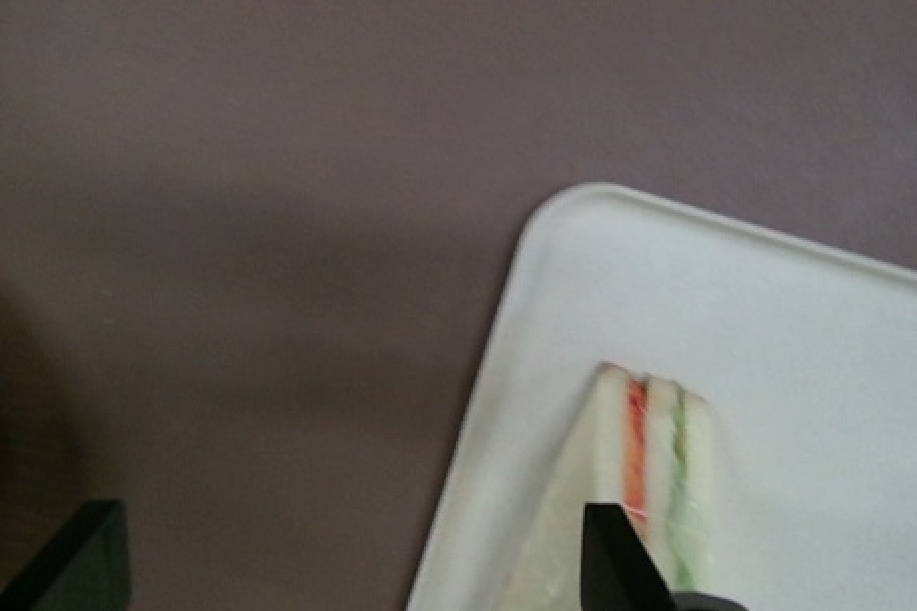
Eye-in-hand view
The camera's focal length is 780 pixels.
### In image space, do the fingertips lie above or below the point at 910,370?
The fingertips appear below the point at 910,370 in the image.

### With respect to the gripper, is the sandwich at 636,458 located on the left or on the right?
I'd say right.

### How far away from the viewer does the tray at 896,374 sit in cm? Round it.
It's about 32 centimeters away.

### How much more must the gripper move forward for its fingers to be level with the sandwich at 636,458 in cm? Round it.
About 14 centimeters.

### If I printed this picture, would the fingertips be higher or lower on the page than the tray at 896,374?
The fingertips are lower in the picture.

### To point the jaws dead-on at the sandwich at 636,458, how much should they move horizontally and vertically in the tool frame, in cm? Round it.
Shift 10 centimeters to the right and 5 centimeters down.

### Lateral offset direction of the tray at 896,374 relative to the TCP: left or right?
That's right.

